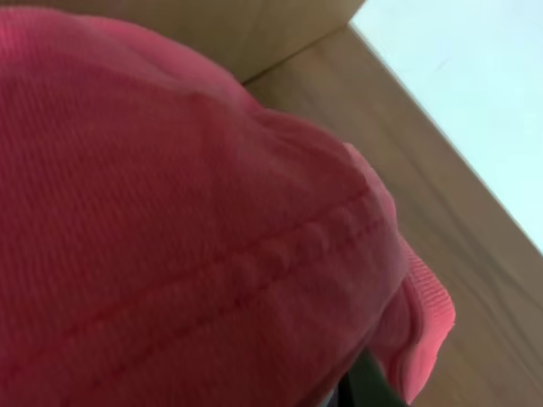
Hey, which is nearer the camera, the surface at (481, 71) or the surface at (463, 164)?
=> surface at (481, 71)
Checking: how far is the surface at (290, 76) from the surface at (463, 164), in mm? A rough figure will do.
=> 249
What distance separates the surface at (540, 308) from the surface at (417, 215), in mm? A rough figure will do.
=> 209
